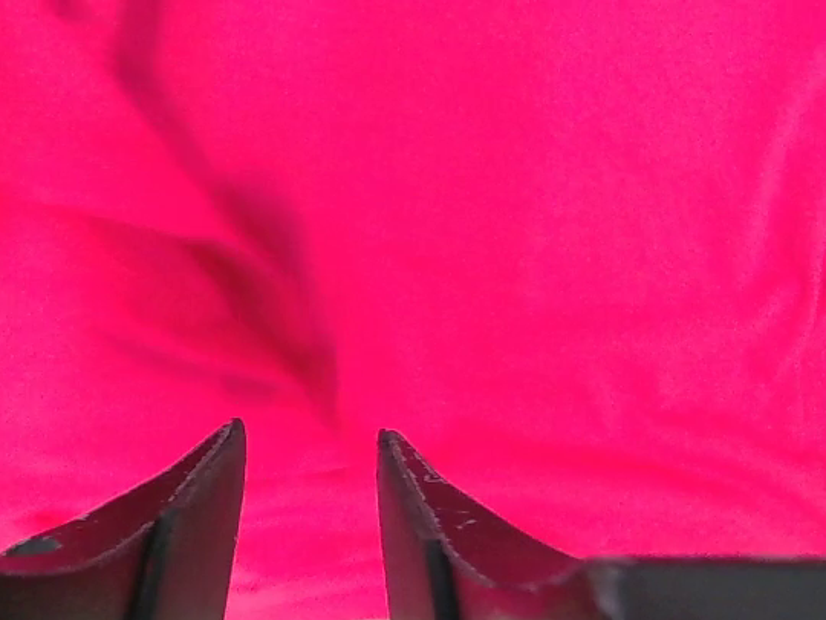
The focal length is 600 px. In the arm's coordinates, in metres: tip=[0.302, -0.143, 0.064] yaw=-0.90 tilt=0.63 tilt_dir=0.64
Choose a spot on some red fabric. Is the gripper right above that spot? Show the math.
Red fabric: pixel (511, 233)
Spot straight below the gripper: (314, 386)
Gap right in the picture ≈ 0.062 m
Gap up in the picture ≈ 0.049 m
Picture right, in the arm's axes = (cos(yaw), sin(yaw)) = (cos(-0.90), sin(-0.90)) = (0.622, -0.783)
Picture up, in the arm's axes = (-sin(yaw), cos(yaw)) = (0.783, 0.622)
Move = gap right × picture right + gap up × picture up = 0.062 × (0.622, -0.783) + 0.049 × (0.783, 0.622) = (0.077, -0.018) m
Goal = tip + move = (0.302, -0.143) + (0.077, -0.018) = (0.379, -0.161) m
Distance to move = √(0.077² + (-0.018)²) = 0.079 m
Lined up (within 0.02 m)? 0.079 ≥ 0.02, so no
